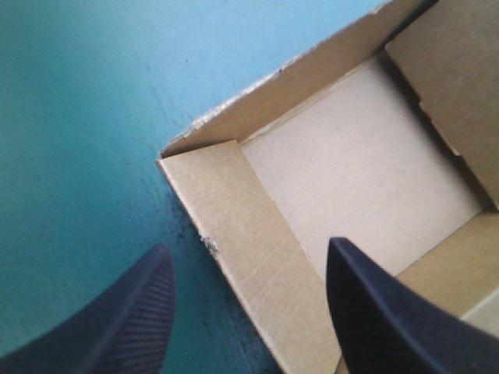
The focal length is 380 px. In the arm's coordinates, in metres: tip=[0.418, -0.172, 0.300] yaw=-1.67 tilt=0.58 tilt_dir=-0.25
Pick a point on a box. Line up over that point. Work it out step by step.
Box: pixel (326, 149)
Spot straight below the gripper: (224, 256)
Offset right in the image ≈ 0.098 m
Offset up in the image ≈ 0.097 m
Image right, in the arm's axes = (cos(yaw), sin(yaw)) = (cos(-1.67), sin(-1.67)) = (-0.099, -0.995)
Image up, in the arm's axes = (-sin(yaw), cos(yaw)) = (0.995, -0.099)
Move = offset right * image right + offset up * image up = 0.098 * (-0.099, -0.995) + 0.097 * (0.995, -0.099) = (0.087, -0.107) m
Goal = tip + move = (0.418, -0.172) + (0.087, -0.107) = (0.505, -0.279) m
Length of the move = sqrt(0.087^2 + (-0.107)^2) = 0.138 m
Lined up before the move (within 0.02 m)? 0.138 >= 0.02, so no
